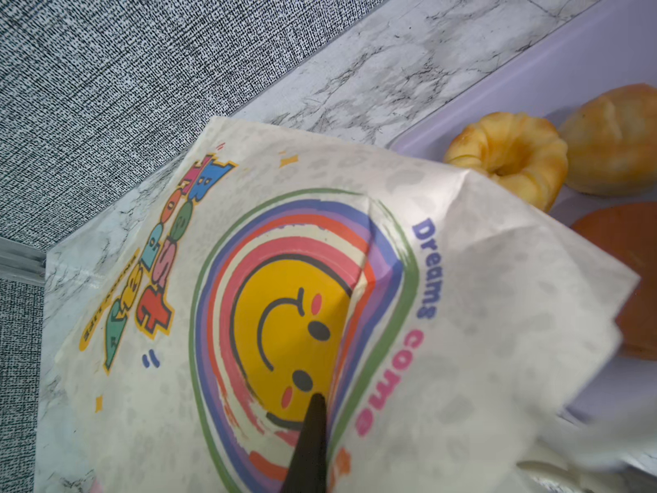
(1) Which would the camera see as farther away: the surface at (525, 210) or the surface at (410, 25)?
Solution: surface at (410, 25)
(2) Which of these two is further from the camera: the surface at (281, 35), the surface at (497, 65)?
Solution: surface at (281, 35)
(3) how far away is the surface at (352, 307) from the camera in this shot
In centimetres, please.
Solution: 8.4
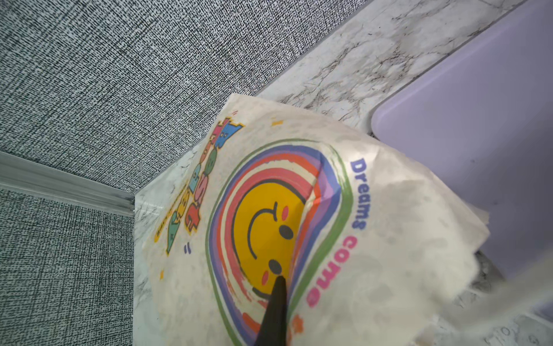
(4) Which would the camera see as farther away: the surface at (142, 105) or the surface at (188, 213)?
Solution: surface at (142, 105)
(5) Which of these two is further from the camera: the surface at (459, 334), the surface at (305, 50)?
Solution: surface at (305, 50)
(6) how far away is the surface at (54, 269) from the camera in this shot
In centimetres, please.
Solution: 34.6
